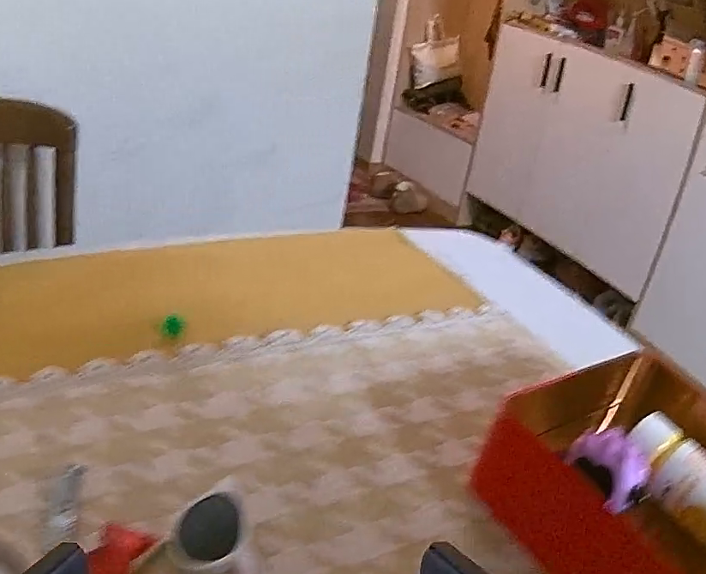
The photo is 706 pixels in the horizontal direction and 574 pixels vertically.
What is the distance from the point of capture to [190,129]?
1236 mm

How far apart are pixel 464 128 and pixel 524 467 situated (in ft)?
8.810

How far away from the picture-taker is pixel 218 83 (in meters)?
1.223

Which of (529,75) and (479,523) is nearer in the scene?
(479,523)

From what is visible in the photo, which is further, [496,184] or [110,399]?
[496,184]

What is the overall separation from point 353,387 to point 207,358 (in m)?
0.103

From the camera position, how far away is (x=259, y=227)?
143.7 cm

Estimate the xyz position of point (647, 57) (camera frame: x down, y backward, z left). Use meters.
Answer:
(-0.953, -2.285, -1.198)

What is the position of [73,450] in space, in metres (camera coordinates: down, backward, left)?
(0.090, -0.332, 0.159)

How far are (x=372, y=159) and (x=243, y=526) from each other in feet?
10.202

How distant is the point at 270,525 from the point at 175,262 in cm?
29.8

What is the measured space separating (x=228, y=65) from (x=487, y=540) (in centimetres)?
110.3

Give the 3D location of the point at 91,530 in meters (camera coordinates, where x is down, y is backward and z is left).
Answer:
(0.121, -0.287, 0.131)

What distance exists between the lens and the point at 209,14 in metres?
1.143

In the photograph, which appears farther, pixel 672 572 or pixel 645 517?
pixel 645 517

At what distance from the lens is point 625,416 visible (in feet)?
1.518

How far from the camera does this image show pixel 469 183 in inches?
111.93

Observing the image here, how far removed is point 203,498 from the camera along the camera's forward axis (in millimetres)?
306

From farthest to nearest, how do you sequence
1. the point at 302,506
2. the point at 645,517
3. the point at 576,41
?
the point at 576,41, the point at 645,517, the point at 302,506

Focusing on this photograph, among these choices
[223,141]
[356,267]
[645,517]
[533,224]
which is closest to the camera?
[645,517]

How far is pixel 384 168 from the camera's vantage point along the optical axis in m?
3.251

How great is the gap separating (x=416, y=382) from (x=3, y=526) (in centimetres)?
29.6

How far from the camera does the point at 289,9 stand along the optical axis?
123.0cm
